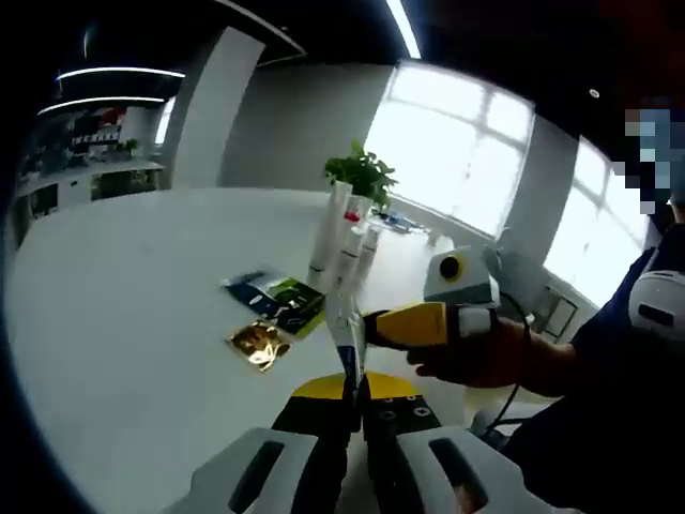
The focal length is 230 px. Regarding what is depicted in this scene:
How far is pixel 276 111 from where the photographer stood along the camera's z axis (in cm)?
236.6

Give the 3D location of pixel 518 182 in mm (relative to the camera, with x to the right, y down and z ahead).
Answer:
(1709, -905, 1755)

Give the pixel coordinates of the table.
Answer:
[118,321]

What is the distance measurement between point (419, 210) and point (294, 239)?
1.903m

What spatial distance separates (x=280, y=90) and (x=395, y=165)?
196.5 centimetres

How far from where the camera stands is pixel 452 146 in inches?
76.69

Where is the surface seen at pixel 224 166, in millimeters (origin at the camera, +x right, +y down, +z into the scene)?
(-1588, -1276, 2255)

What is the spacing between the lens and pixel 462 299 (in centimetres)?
20.3

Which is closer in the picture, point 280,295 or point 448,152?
point 280,295

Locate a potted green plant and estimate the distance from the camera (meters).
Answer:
(362, 171), 0.966 meters

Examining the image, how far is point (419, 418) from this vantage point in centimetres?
6.7

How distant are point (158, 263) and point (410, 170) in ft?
7.719

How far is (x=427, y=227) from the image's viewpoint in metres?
2.213

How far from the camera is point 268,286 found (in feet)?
1.120

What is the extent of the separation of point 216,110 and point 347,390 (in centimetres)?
294.1

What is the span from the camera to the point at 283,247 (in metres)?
0.509

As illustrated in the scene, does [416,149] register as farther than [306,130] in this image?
No

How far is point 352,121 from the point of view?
2.119m

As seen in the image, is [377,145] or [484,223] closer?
[484,223]
